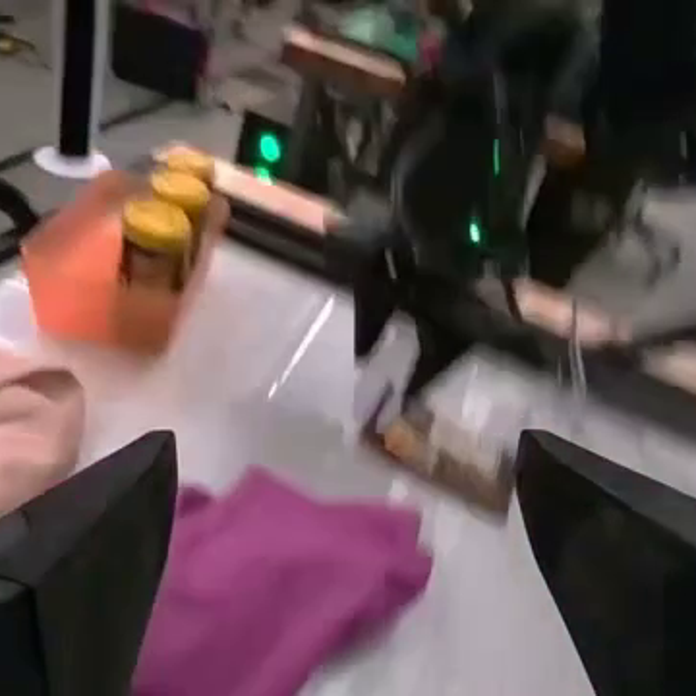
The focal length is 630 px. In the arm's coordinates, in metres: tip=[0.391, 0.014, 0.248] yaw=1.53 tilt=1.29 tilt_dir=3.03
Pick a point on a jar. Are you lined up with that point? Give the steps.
Jar: pixel (157, 225)
Going straight down, the gripper lands: below the image
Gap right in the image ≈ -0.082 m
Gap up in the image ≈ 0.340 m
Image right, in the arm's axes = (cos(yaw), sin(yaw)) = (cos(1.53), sin(1.53)) = (0.041, 0.999)
Image up, in the arm's axes = (-sin(yaw), cos(yaw)) = (-0.999, 0.041)
Move = gap right × image right + gap up × image up = -0.082 × (0.041, 0.999) + 0.340 × (-0.999, 0.041) = (-0.343, -0.068) m
New position = tip + move = (0.391, 0.014) + (-0.343, -0.068) = (0.048, -0.054) m
Length of the move = √((-0.343)² + (-0.068)²) = 0.350 m
Lined up (within 0.02 m)? 0.350 ≥ 0.02, so no
